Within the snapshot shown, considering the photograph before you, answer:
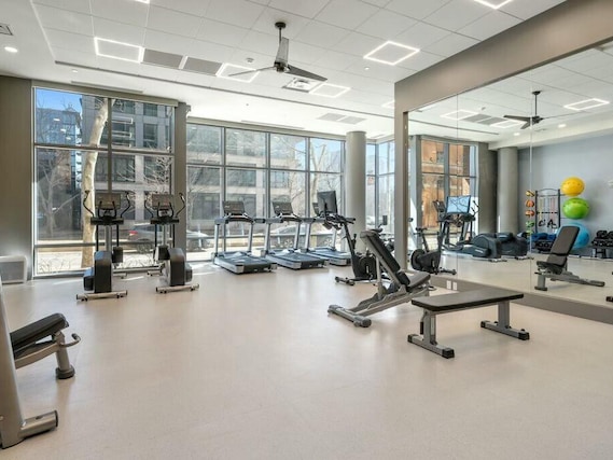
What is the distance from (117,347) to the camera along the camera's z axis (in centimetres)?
352

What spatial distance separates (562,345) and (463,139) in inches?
229

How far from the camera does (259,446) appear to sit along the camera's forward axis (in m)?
2.00

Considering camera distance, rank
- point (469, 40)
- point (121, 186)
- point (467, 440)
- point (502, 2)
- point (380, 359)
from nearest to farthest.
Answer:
point (467, 440)
point (380, 359)
point (502, 2)
point (469, 40)
point (121, 186)

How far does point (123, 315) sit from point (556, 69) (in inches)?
261

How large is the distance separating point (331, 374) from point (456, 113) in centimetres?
570

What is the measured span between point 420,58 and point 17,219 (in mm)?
7785

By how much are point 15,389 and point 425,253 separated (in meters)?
6.07

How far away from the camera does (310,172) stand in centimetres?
1184

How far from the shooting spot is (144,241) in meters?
8.56

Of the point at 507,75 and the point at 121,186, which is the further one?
the point at 121,186

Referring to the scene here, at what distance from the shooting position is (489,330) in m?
4.00

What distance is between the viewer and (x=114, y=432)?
84.1 inches

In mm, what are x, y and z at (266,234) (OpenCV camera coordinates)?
(-1014, 108, 9652)

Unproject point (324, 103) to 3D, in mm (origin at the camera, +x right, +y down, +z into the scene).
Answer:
(430, -2945, 8816)

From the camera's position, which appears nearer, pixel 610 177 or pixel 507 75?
pixel 507 75

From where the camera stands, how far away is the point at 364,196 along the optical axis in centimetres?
1145

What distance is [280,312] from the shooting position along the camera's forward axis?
4742 mm

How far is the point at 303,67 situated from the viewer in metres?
6.80

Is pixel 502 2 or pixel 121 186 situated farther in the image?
pixel 121 186

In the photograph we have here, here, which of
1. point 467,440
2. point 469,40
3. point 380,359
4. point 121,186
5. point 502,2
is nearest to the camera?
point 467,440

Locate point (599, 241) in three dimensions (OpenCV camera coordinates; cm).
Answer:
(560, 22, 716)

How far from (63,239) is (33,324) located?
5.79m
